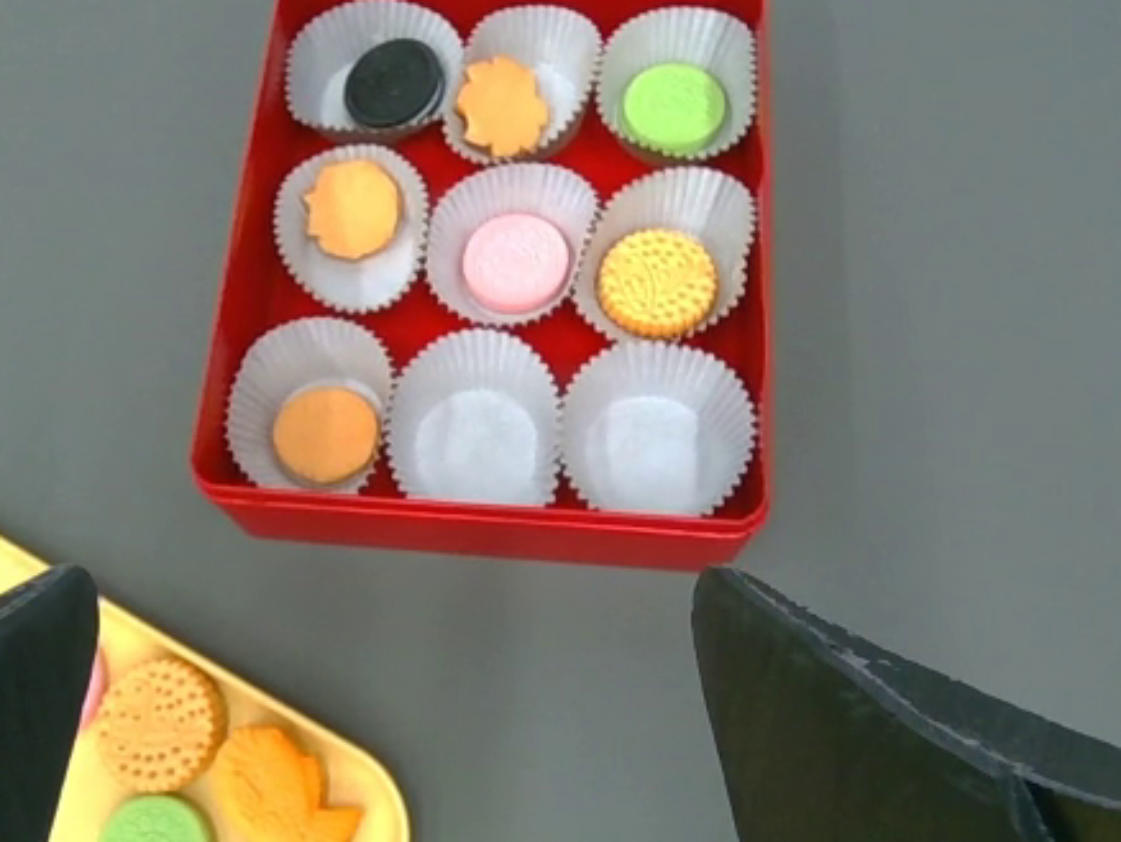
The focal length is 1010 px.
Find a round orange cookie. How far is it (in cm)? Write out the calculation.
Position in the image: (326, 433)
Opposite edges: (272, 436), (380, 436)
Span in pixels = 380 - 272 = 108 px
Real span ≈ 4.4 cm
Depth = focal length · real span / span in pixels = 1010 · 4.4 / 108 = 41.1 cm
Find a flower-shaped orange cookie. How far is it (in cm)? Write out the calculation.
Position in the image: (500, 103)
Opposite edges: (461, 120), (539, 94)
Span in pixels = √((539 - 461)² + (120 - 94)²) = 82 px
Real span ≈ 3.6 cm
Depth = focal length · real span / span in pixels = 1010 · 3.6 / 82 = 44.3 cm
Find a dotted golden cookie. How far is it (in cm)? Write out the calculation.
Position in the image: (653, 282)
Opposite edges: (597, 284), (717, 284)
Span in pixels = 717 - 597 = 120 px
Real span ≈ 4.7 cm
Depth = focal length · real span / span in pixels = 1010 · 4.7 / 120 = 39.6 cm
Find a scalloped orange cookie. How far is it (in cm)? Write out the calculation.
Position in the image: (351, 208)
Opposite edges: (318, 175), (387, 244)
Span in pixels = √((387 - 318)² + (244 - 175)²) = 98 px
Real span ≈ 4.2 cm
Depth = focal length · real span / span in pixels = 1010 · 4.2 / 98 = 43.3 cm
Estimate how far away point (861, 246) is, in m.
0.41
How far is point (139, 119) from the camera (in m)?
0.48
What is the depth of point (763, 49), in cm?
39.5
